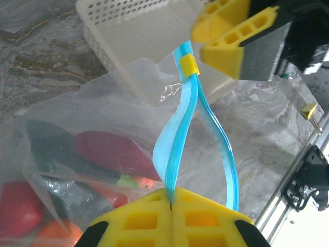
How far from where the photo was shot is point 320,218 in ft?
1.732

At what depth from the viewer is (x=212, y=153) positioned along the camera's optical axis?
438mm

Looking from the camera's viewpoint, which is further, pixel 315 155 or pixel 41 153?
pixel 315 155

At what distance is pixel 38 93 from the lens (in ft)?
1.086

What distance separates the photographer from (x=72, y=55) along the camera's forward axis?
1.205 feet

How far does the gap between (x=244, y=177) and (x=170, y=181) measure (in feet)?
1.402

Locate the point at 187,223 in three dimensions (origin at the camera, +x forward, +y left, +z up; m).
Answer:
(0.068, -0.007, -0.034)

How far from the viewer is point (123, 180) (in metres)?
0.285

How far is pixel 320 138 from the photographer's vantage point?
1.996 ft

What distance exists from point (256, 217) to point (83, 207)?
0.373 meters

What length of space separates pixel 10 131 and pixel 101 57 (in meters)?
0.189

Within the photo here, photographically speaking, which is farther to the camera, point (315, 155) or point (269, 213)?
point (315, 155)

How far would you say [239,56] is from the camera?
0.158 metres

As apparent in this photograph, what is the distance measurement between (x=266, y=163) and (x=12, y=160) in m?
0.516

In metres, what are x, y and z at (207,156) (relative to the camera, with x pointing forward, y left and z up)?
(0.433, -0.088, -0.069)

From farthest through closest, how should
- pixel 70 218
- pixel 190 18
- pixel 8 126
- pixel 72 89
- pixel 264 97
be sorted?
pixel 264 97, pixel 190 18, pixel 72 89, pixel 8 126, pixel 70 218

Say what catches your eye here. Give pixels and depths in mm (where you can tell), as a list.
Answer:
- dark vegetable (48, 141)
- dark red slice (110, 153)
- yellow slider (188, 64): 117 mm

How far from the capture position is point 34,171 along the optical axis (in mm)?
275
